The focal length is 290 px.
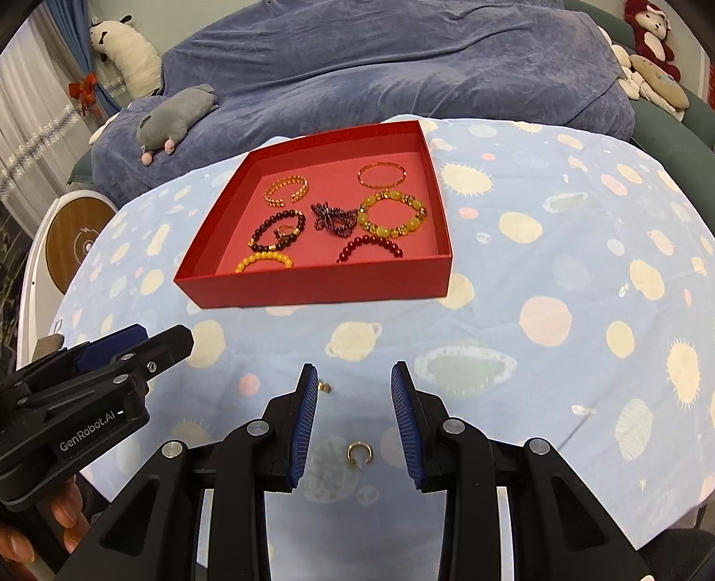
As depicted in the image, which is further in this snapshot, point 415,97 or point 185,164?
point 185,164

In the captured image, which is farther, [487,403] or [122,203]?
[122,203]

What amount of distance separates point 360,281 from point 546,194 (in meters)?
0.248

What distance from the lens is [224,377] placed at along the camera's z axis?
0.721 feet

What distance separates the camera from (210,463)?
0.199 ft

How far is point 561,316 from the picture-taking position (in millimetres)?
190

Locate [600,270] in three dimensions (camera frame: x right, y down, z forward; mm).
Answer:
(229, -21, 201)

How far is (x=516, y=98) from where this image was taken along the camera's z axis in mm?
648

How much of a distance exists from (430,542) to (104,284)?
22.43 inches

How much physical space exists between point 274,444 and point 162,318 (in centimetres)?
28.6

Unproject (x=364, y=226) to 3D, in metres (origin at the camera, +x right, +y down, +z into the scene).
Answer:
(0.007, -0.064, 0.282)

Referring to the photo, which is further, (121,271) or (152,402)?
(121,271)

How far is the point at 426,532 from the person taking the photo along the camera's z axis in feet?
0.419

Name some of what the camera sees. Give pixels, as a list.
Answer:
- open gold ring (360,453)

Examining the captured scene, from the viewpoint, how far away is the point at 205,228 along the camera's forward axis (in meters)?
0.277

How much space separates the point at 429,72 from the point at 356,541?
1090 millimetres

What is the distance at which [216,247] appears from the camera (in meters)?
0.297

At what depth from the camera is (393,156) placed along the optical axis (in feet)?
1.169
